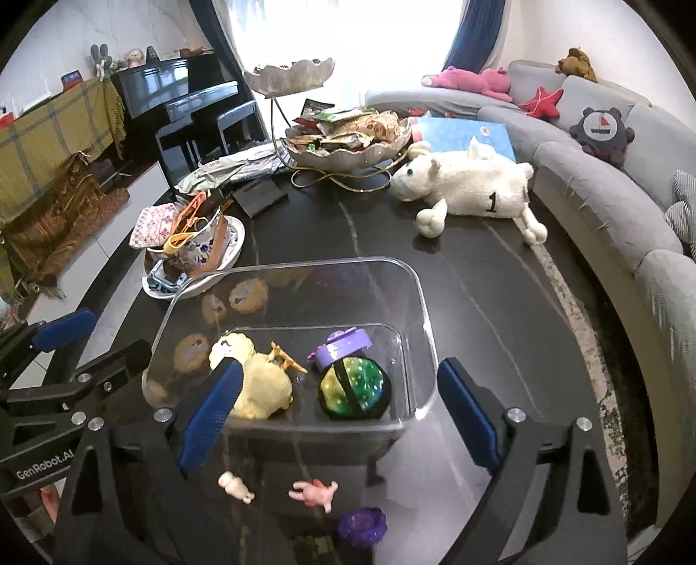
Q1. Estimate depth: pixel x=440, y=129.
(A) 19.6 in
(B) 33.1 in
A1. A

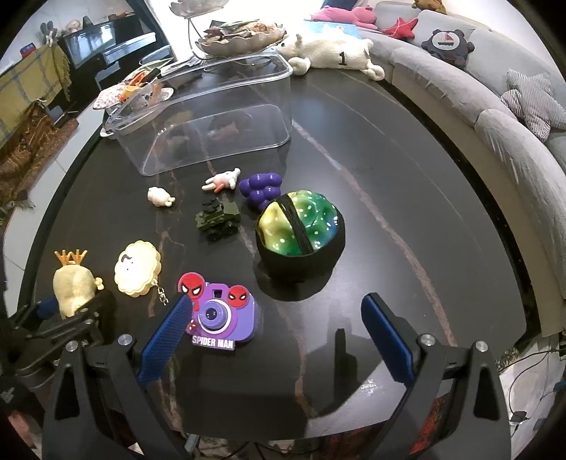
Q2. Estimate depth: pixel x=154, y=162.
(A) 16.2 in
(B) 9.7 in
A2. B

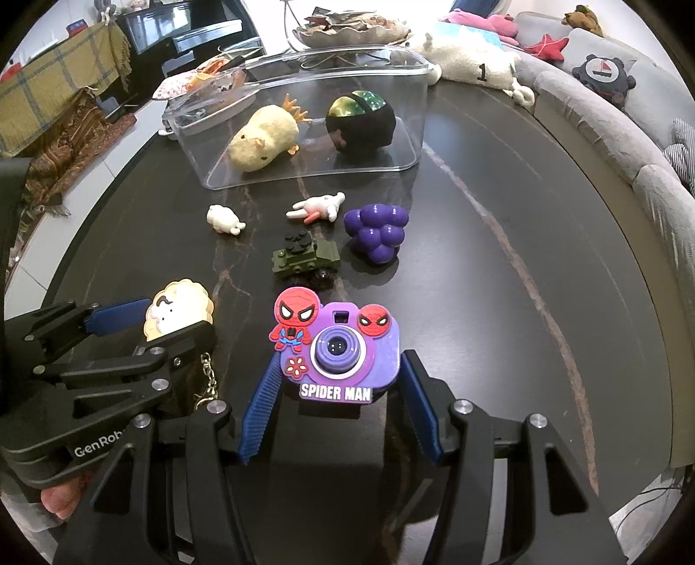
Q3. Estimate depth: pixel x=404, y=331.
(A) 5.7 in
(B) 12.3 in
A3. A

